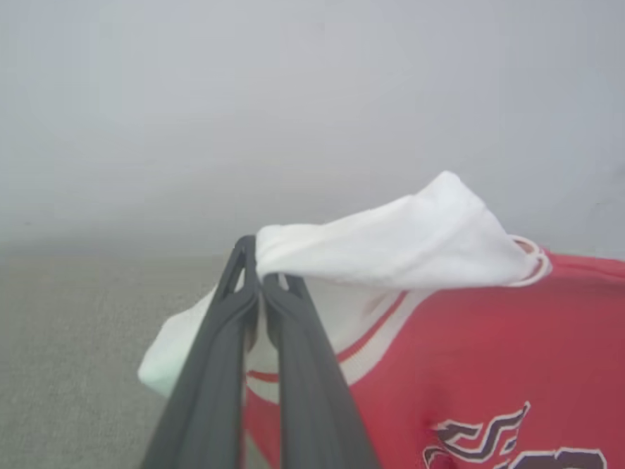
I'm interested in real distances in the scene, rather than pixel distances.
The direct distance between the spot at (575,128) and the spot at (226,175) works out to 22.9 in.
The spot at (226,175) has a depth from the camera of 19.7 in.
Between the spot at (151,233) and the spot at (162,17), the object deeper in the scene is the spot at (151,233).
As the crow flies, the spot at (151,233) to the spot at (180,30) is 12.0 in.
